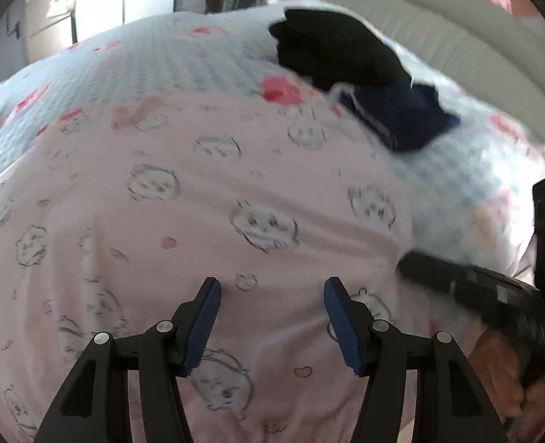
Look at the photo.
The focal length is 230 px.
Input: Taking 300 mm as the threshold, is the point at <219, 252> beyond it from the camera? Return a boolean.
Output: False
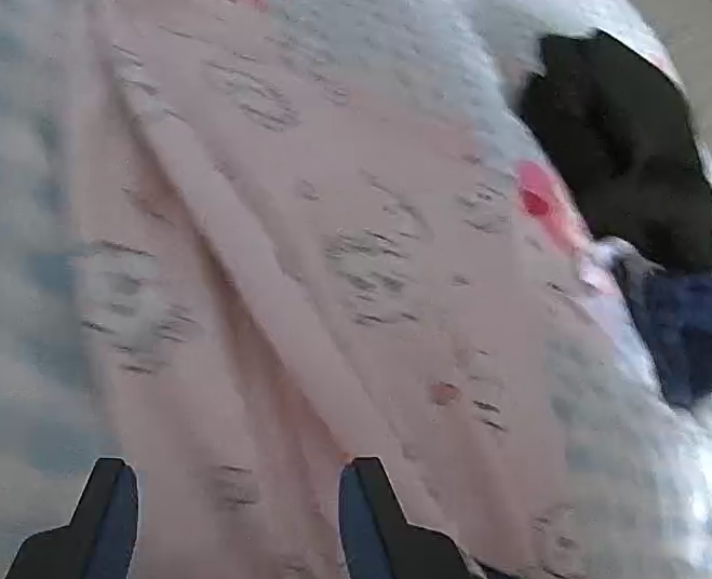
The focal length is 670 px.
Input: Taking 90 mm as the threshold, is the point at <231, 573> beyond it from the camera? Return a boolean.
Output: True
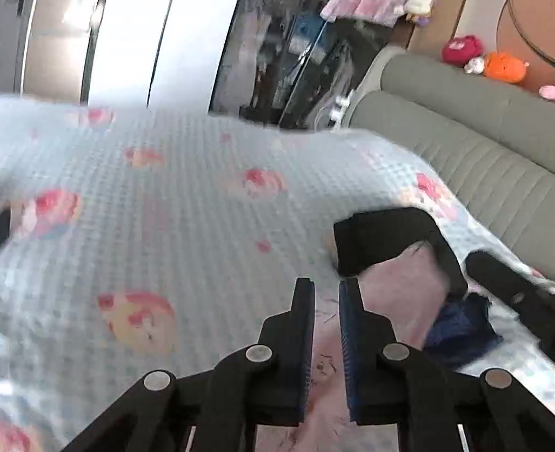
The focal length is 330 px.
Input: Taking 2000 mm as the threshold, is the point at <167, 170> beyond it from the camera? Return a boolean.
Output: False
